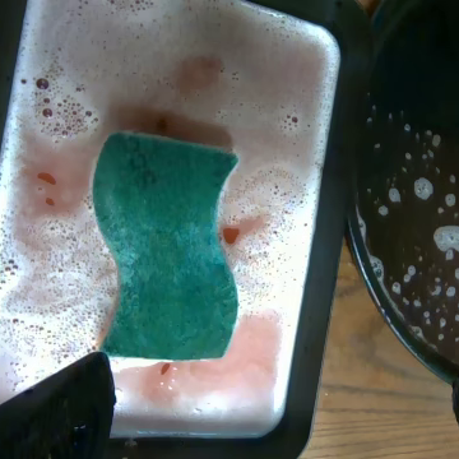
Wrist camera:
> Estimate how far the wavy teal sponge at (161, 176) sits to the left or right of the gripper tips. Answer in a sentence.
The lateral shift required before the jaws line up with the wavy teal sponge at (161, 176) is 62 mm left.
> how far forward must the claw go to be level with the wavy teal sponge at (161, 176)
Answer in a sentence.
The forward distance from the fingertips along the gripper's pointing direction to the wavy teal sponge at (161, 176) is 130 mm.
